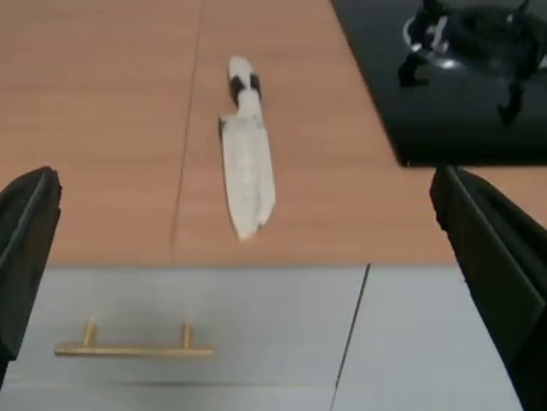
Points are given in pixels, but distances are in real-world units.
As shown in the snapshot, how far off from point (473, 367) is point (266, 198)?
24.7 cm

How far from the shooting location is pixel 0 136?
428mm

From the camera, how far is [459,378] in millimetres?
481

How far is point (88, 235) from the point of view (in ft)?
1.172

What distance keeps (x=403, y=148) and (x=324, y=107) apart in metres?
0.086

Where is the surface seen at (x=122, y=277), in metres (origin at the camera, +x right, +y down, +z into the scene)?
(-0.115, 0.055, 0.371)

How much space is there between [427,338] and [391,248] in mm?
113

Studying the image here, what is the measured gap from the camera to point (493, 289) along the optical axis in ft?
0.339

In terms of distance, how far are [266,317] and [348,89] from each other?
0.238 metres

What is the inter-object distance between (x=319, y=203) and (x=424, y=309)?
116 millimetres

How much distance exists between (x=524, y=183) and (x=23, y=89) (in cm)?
46.6

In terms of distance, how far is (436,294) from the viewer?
1.288ft

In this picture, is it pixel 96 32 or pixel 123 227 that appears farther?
pixel 96 32

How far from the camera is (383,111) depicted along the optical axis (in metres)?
0.471

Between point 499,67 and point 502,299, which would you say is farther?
point 499,67

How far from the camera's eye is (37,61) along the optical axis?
20.44 inches

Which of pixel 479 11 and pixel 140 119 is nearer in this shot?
pixel 140 119

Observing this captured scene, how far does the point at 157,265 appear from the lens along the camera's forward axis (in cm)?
35.7

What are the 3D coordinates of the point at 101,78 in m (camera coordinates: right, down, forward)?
(-0.180, -0.133, 0.499)

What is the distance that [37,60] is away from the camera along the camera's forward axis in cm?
52.2

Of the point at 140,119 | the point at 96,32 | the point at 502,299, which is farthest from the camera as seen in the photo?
the point at 96,32

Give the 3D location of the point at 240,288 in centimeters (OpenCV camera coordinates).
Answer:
(-2.6, 6.3, 38.3)

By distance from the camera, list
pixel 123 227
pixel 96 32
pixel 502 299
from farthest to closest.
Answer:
pixel 96 32 > pixel 123 227 > pixel 502 299
